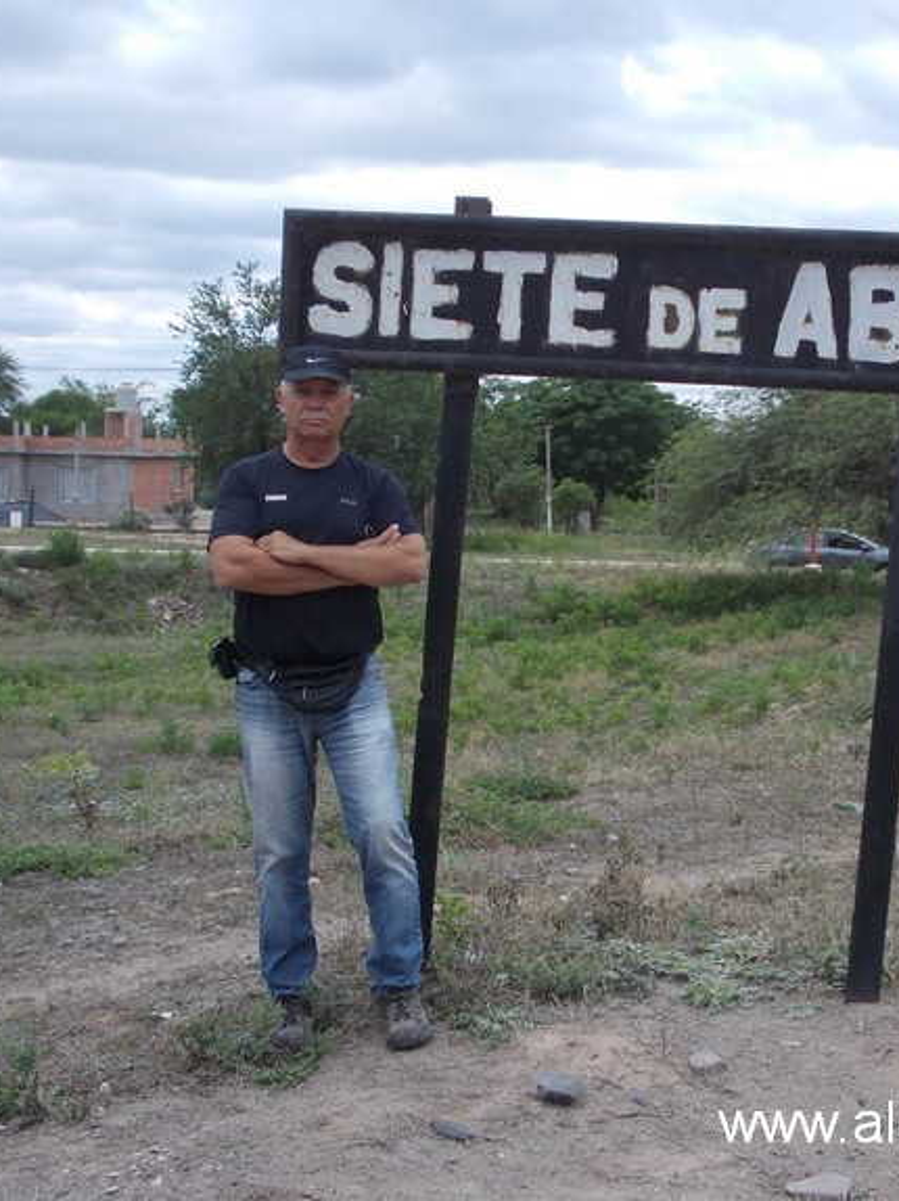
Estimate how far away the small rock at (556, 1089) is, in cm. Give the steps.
Edge pixels: (534, 1090), (584, 1090)
True size ≈ 11.6 cm
Size in pixels = 584 − 534 = 50 px
Focal length ≈ 1990 px
Depth = focal length × true size / size in pixels = 1990 × 11.6 / 50 = 461.7 cm
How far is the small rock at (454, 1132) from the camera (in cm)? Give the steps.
Edge pixels: (430, 1125), (477, 1136)
True size ≈ 10.9 cm
Size in pixels = √((477 − 430)² + (1136 − 1125)²) = 48 px
Depth = focal length × true size / size in pixels = 1990 × 10.9 / 48 = 451.9 cm
